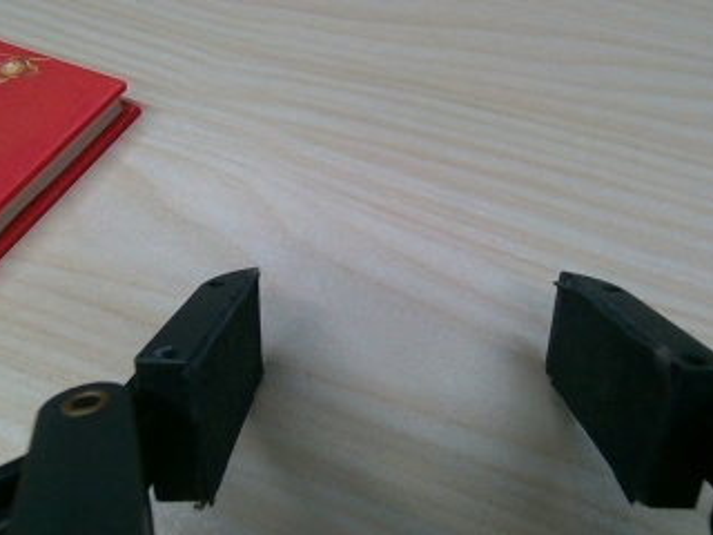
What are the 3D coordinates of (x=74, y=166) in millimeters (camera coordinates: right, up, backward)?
(-78, 28, -133)

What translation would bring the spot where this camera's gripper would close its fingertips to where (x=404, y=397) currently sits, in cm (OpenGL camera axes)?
(0.1, -1.9, 1.0)

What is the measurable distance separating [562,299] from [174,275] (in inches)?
3.43

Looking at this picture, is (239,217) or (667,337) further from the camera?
(239,217)

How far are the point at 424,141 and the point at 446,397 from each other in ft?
0.25

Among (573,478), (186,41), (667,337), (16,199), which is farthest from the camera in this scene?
(186,41)

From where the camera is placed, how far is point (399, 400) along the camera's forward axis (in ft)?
0.34

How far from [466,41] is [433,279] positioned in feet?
0.32

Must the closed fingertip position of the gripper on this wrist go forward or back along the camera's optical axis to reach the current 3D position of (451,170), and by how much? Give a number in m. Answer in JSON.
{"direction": "forward", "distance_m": 0.023}

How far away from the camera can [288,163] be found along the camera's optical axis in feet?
0.45

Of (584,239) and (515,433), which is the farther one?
(584,239)

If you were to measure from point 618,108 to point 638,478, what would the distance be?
0.12 metres

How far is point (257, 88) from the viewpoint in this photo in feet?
0.50

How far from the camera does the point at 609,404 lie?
0.08 meters

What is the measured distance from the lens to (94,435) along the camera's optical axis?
0.169 ft

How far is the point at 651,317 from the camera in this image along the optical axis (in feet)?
0.24

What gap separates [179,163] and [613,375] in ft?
0.39

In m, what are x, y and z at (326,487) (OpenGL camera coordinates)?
(-0.006, -0.043, -0.093)

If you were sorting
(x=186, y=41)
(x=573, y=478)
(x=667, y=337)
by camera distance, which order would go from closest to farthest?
1. (x=667, y=337)
2. (x=573, y=478)
3. (x=186, y=41)

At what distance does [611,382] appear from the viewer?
0.08m

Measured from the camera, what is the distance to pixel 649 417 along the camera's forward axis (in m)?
0.07

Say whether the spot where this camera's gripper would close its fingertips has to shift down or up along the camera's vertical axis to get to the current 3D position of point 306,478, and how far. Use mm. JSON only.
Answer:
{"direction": "down", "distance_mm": 33}

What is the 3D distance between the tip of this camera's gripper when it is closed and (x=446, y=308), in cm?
1.2

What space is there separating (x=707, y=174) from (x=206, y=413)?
5.74 inches

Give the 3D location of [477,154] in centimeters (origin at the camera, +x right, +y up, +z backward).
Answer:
(3.5, 3.2, -13.9)

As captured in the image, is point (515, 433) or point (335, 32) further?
point (335, 32)

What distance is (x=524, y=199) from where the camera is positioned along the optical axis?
0.427ft
